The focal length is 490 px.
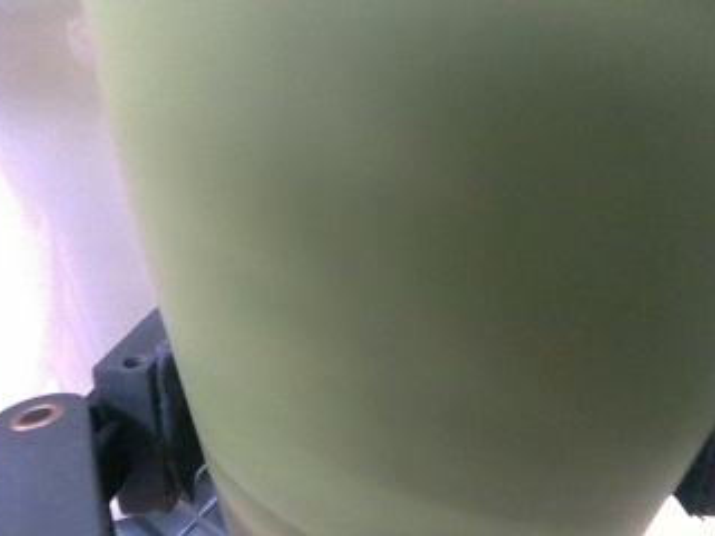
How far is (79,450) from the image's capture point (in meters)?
0.060

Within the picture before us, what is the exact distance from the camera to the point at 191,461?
0.078 meters

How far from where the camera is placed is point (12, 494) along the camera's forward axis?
53 millimetres

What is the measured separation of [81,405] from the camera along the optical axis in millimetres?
68

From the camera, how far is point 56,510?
51 millimetres

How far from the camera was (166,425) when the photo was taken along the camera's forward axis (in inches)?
2.85

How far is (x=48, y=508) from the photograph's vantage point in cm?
5.1

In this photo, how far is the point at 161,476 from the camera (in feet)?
0.237

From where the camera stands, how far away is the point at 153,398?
0.070 m
